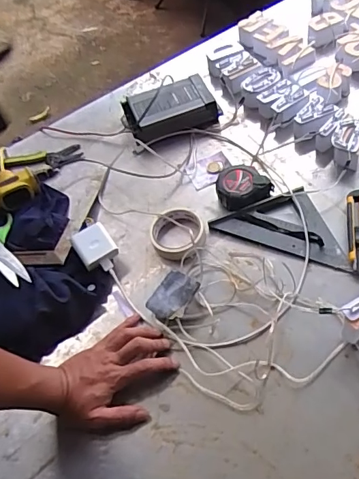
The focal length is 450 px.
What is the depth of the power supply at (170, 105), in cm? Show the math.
Opposite edges: (127, 127), (214, 98)
Physical size ≈ 18.8 cm
Apparent size = √((214 - 127)² + (127 - 98)²) = 92 px
Distance = focal length · physical size / apparent size = 450 · 18.8 / 92 = 92.0 cm
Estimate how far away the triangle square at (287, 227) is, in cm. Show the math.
Opposite edges: (208, 223), (352, 271)
Physical size ≈ 25.1 cm
Apparent size = √((352 - 208)² + (271 - 223)²) = 152 px
Distance = focal length · physical size / apparent size = 450 · 25.1 / 152 = 74.3 cm
